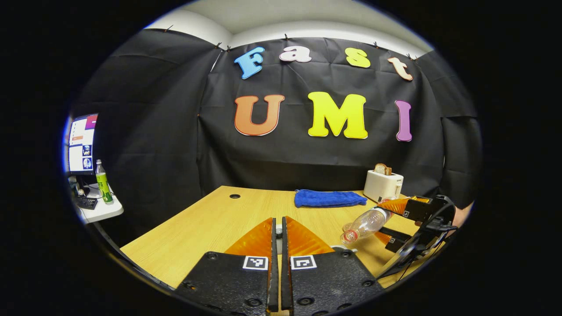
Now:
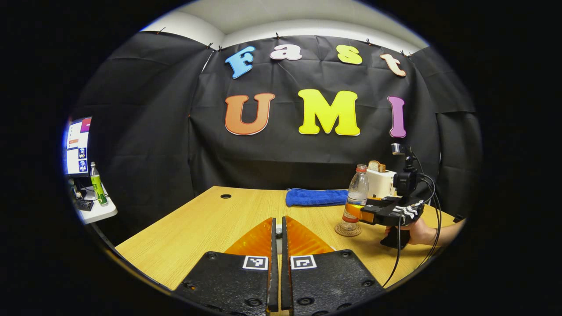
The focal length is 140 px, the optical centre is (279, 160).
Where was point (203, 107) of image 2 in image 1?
[213, 107]
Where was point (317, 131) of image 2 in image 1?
[326, 133]
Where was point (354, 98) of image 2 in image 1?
[362, 101]
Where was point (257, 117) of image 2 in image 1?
[267, 118]
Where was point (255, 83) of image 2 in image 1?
[265, 84]
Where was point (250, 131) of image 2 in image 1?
[260, 131]
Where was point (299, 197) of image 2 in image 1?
[308, 198]
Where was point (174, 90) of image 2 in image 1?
[182, 89]
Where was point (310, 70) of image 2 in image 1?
[319, 72]
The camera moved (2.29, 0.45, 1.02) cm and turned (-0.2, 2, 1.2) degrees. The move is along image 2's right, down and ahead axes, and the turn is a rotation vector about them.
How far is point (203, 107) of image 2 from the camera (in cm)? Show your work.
Match in image 1: (213, 107)
Lens distortion: too large to triangulate
Depth by eye ≈ 77.4 cm
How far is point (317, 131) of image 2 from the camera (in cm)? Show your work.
Match in image 1: (326, 133)
Lens distortion: too large to triangulate
Depth by eye ≈ 70.3 cm
